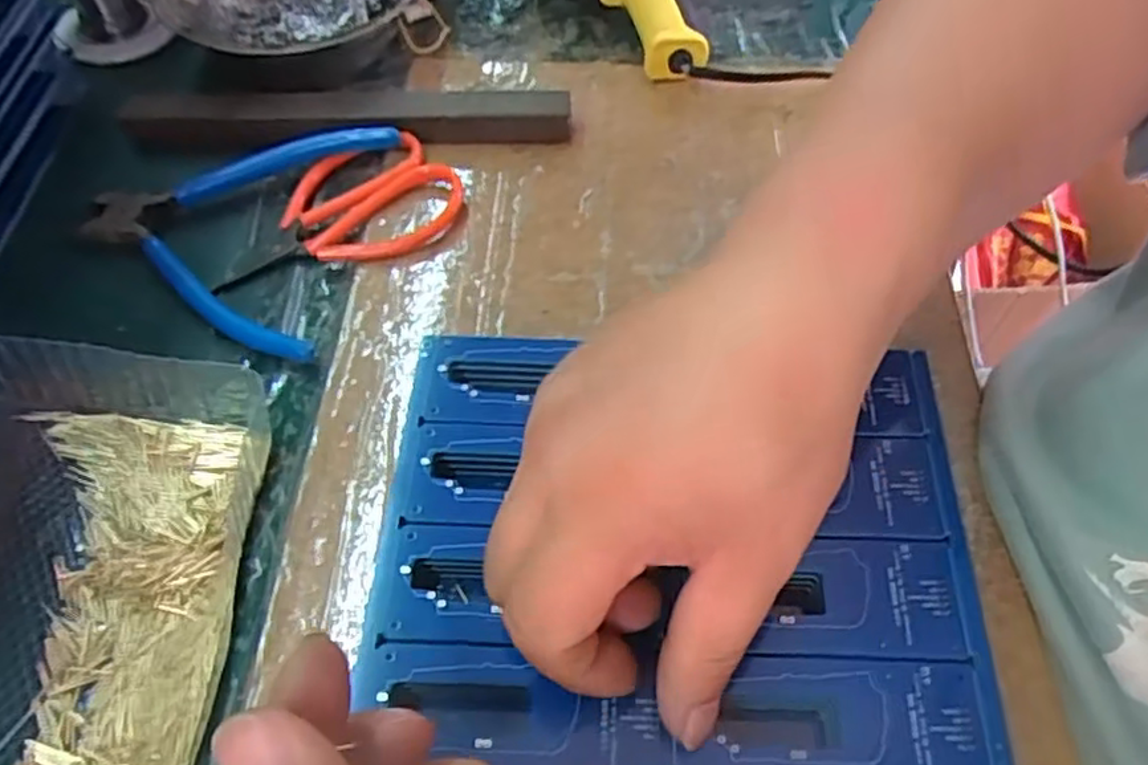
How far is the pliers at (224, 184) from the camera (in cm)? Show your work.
Edges: (83, 234), (400, 132)
True size across the view ≈ 14.8 cm
Size in the image = √((400 - 83)² + (234 - 132)²) = 333 px
Focal length ≈ 810 px
Distance = focal length · true size / size in the image = 810 · 14.8 / 333 = 36.0 cm
